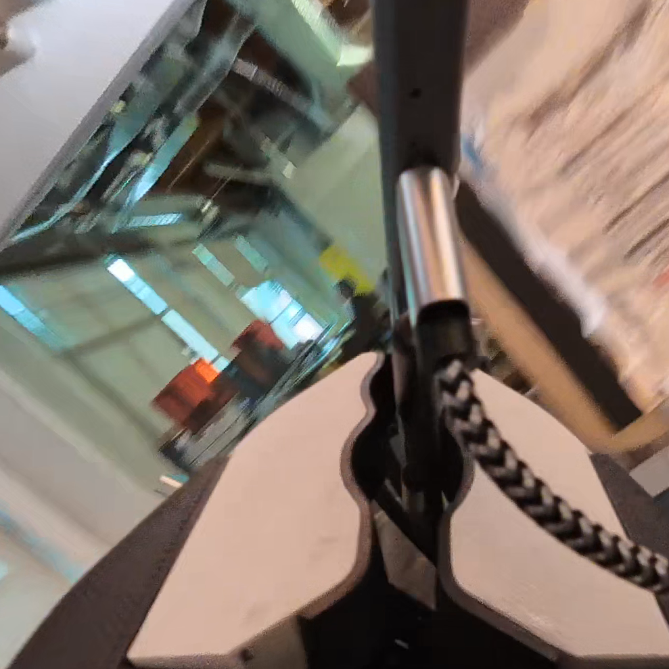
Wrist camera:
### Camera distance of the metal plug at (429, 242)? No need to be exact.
3 inches

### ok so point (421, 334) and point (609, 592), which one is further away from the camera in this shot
Point (421, 334)

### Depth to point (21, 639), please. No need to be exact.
105 inches

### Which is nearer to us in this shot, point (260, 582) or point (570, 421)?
Point (260, 582)

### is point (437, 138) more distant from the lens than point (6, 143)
No

